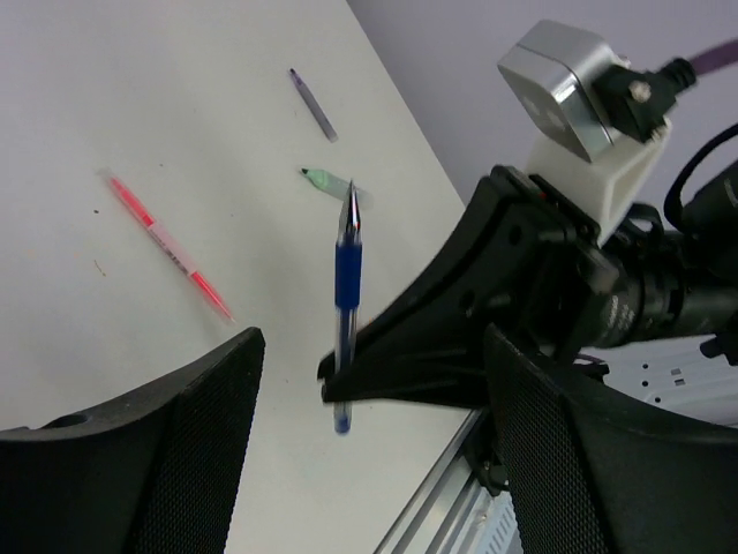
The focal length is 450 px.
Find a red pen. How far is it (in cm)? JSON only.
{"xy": [175, 253], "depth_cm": 35.6}
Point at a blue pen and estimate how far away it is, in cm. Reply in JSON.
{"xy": [349, 224], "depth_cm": 16.6}
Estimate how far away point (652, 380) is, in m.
0.46
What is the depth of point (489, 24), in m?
0.72
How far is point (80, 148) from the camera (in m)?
0.34
